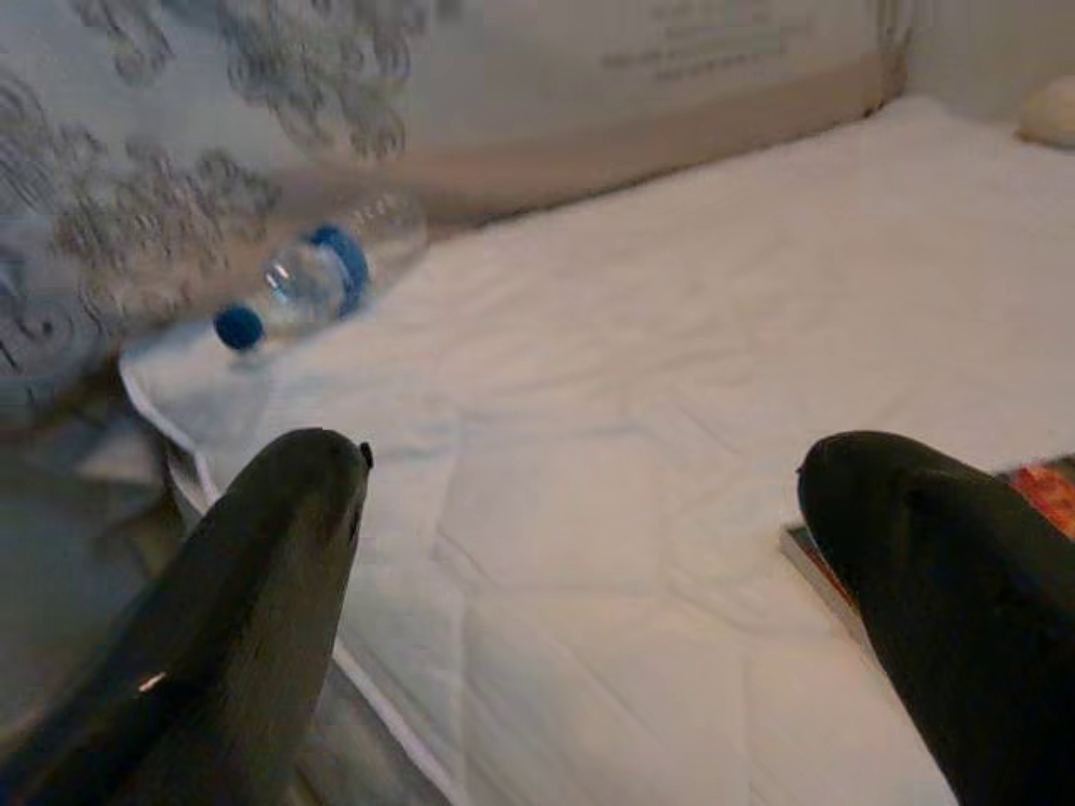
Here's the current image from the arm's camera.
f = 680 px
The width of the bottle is 63 millimeters.
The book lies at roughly 346 millimeters from the camera.
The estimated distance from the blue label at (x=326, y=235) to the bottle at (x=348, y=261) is 23 millimeters.
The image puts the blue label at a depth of 491 millimeters.
